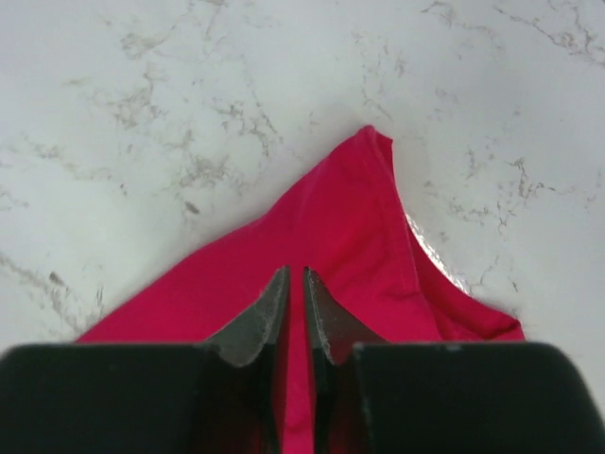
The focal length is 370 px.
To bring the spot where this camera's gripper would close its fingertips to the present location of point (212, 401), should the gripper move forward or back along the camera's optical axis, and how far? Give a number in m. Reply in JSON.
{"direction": "back", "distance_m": 0.103}

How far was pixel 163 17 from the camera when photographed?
0.255 meters

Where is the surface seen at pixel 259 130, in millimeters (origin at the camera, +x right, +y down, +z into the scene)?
(-28, -66, 250)

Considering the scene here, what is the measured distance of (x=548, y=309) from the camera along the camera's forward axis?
229 millimetres

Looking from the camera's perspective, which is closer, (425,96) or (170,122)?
(425,96)

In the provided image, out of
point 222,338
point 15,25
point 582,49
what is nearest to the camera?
point 222,338

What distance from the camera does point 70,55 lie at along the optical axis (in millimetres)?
269

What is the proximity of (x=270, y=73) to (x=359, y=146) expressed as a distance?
0.078 m

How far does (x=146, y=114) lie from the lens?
26.3 cm

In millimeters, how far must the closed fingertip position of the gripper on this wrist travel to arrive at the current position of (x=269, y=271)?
106

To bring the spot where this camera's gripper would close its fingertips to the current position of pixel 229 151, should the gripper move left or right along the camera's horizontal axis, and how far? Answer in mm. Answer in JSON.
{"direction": "left", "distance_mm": 47}

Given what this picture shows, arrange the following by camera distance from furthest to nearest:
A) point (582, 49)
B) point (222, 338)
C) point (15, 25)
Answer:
point (15, 25) → point (582, 49) → point (222, 338)

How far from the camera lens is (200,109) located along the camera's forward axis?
25.6 cm

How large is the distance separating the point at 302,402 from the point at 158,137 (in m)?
0.213

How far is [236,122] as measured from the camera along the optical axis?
0.252 metres

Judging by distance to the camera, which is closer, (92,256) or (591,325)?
(591,325)

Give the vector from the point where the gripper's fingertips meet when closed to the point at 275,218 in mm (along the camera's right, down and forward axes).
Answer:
(-15, -27, 99)

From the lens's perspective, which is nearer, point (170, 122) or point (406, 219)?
point (406, 219)

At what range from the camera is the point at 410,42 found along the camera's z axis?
23.0cm

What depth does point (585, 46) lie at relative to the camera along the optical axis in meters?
0.215

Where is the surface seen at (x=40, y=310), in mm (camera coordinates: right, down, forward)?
(-207, 66, 291)

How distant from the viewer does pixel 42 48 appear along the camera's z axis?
0.272 meters

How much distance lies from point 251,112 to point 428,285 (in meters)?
0.164

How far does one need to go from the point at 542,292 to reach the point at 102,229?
1.005ft

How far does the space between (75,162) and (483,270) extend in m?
0.299

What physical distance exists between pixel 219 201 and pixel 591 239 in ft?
0.780

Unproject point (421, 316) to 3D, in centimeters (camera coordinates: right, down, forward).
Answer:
(7.8, 5.7, 23.7)
